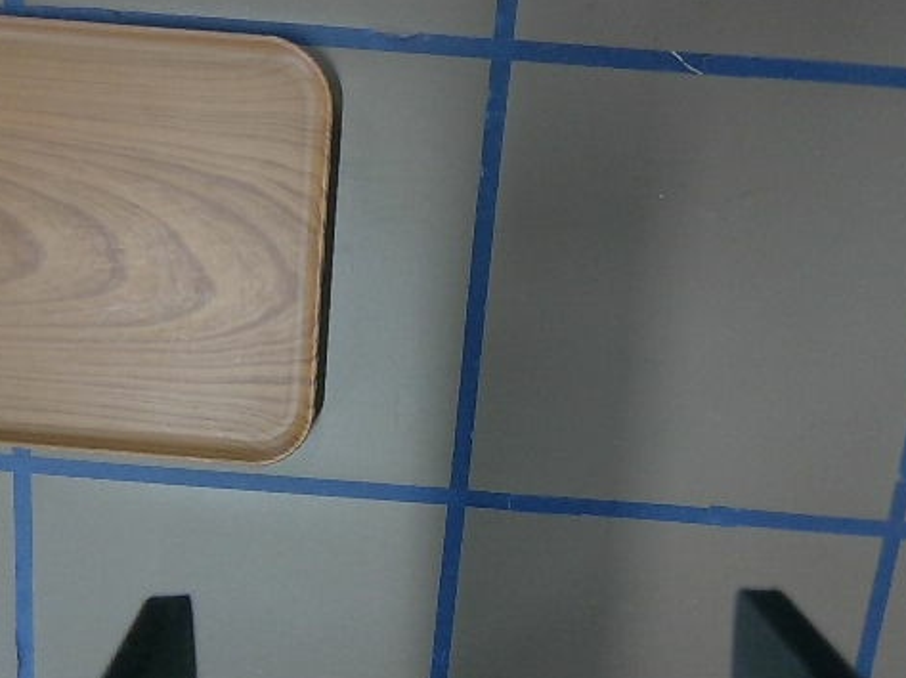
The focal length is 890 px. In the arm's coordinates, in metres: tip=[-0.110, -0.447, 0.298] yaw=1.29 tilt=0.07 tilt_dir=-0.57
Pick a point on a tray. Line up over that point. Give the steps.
Tray: at (50, 226)
Where the gripper would land: (428, 301)
Offset right in the image ≈ -0.197 m
Offset up in the image ≈ 0.043 m
Image right, in the arm's axes = (cos(yaw), sin(yaw)) = (cos(1.29), sin(1.29)) = (0.277, 0.961)
Image up, in the arm's axes = (-sin(yaw), cos(yaw)) = (-0.961, 0.277)
Move = offset right × image right + offset up × image up = -0.197 × (0.277, 0.961) + 0.043 × (-0.961, 0.277) = (-0.096, -0.177) m
New position = tip + move = (-0.110, -0.447) + (-0.096, -0.177) = (-0.206, -0.624) m
Distance to move = √((-0.096)² + (-0.177)²) = 0.201 m
Already lined up (within 0.02 m)? 0.201 ≥ 0.02, so no
